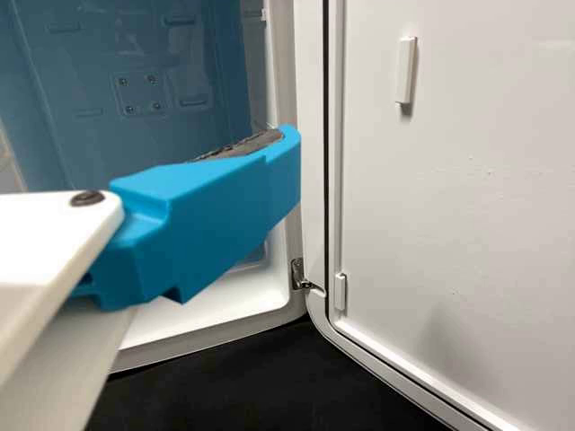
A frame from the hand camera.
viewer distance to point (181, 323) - 0.360m.
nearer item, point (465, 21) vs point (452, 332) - Point (465, 21).
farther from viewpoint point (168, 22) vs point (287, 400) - Point (168, 22).
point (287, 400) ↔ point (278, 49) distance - 0.268m.
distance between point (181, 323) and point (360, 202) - 0.202m.
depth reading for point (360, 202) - 0.275m.
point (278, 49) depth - 0.271m.
